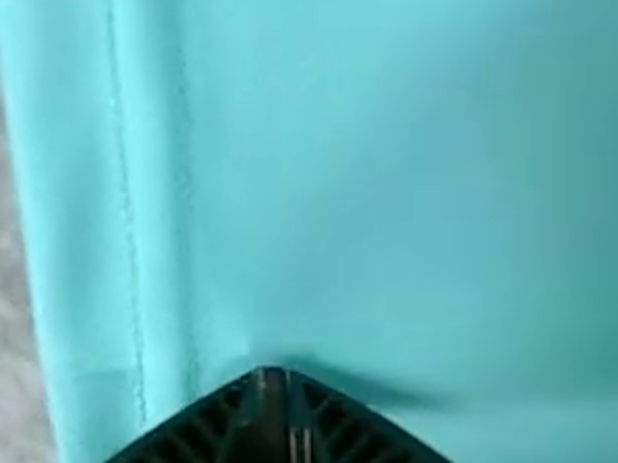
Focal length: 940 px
The camera is separated from the teal shirt located at (556, 111) by 0.112 meters.
The depth of the surface at (604, 98) is 0.111 meters.
Relative to the camera, the surface at (471, 3) sits at a depth of 0.106 meters.
